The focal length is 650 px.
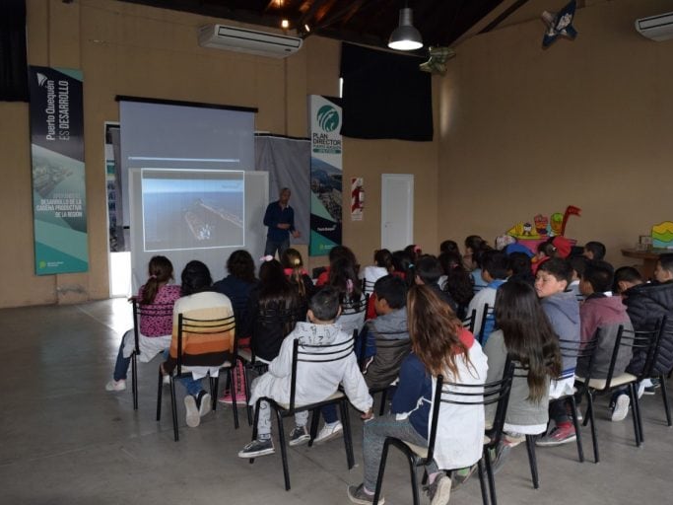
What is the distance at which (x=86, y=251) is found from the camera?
808 centimetres

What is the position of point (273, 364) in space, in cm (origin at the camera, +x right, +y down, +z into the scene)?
(-30, 53, 310)

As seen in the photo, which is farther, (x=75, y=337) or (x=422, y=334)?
(x=75, y=337)

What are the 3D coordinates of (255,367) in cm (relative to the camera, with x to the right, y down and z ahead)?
(-49, 70, 396)

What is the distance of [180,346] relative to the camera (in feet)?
11.8

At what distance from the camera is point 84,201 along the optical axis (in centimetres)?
798

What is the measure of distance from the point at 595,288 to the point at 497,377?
1.28m

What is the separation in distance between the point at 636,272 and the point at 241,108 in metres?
6.24

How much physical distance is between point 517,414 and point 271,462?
1.30m

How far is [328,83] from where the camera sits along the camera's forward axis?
32.8ft

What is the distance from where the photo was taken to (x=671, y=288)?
12.7 feet

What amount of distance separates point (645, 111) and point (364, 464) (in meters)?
7.18

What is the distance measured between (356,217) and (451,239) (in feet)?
5.80

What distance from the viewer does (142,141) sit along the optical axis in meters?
8.28

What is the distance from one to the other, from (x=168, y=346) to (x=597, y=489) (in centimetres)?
259

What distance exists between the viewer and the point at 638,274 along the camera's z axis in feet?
13.9

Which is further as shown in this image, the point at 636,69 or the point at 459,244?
the point at 459,244

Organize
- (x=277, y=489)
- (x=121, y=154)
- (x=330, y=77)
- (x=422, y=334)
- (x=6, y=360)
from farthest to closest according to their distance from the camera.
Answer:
(x=330, y=77), (x=121, y=154), (x=6, y=360), (x=277, y=489), (x=422, y=334)

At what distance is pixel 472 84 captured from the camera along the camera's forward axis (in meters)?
10.6

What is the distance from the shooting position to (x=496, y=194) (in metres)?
10.3

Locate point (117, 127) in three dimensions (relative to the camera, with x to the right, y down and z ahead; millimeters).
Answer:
(-2719, -1550, 8149)

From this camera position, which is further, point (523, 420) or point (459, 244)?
point (459, 244)

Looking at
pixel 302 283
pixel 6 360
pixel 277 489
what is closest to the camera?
pixel 277 489
